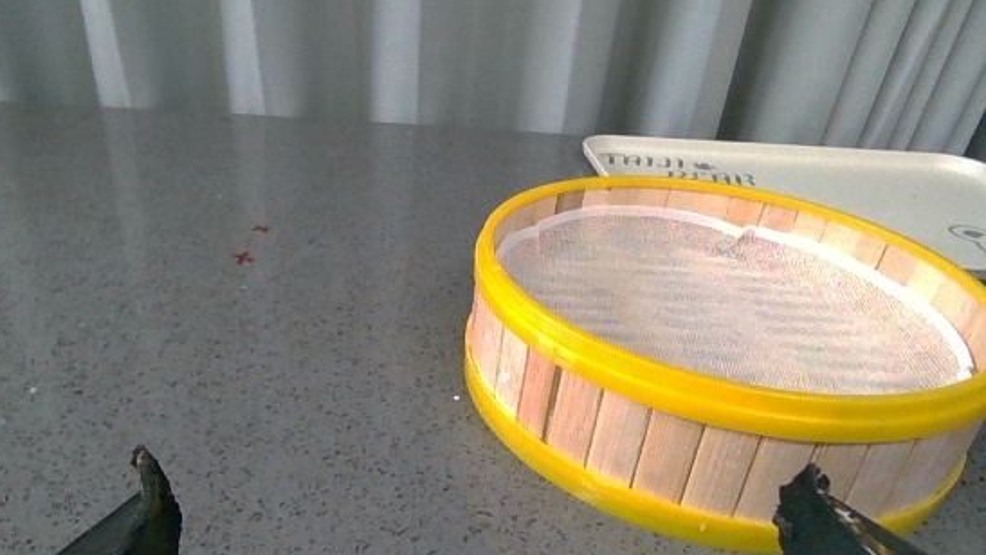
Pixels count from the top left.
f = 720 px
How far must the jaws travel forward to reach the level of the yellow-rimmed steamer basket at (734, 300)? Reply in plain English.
To be level with the yellow-rimmed steamer basket at (734, 300), the gripper must still advance 0.254 meters.
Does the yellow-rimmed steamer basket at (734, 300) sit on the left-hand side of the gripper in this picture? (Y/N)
N
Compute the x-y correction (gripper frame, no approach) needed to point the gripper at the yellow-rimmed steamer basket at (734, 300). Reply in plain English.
To center the yellow-rimmed steamer basket at (734, 300) on the tool axis, the gripper moves 0.158 meters to the right and 0.090 meters down.
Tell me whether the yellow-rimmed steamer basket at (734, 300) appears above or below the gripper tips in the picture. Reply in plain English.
In the picture, the yellow-rimmed steamer basket at (734, 300) is above the gripper tips.
